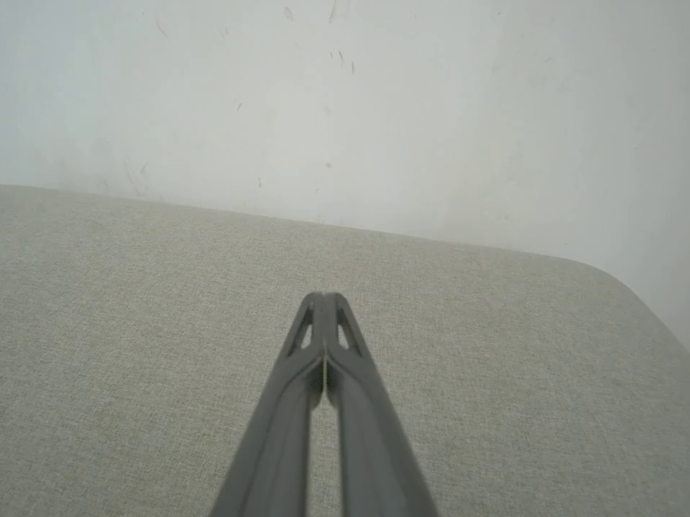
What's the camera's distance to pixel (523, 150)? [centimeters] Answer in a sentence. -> From the lens, pixel (523, 150) is about 56.6 cm away.
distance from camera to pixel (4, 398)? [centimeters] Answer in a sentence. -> The distance from the camera to pixel (4, 398) is 22.4 cm.
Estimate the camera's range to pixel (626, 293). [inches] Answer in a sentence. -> From the viewpoint of this photo, pixel (626, 293) is 18.1 in away.
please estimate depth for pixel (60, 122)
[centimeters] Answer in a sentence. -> The distance from the camera to pixel (60, 122) is 64.1 cm.
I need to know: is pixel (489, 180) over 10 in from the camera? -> Yes
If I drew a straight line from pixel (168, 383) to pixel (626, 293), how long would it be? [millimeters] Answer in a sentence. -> Between pixel (168, 383) and pixel (626, 293), the distance is 540 mm.
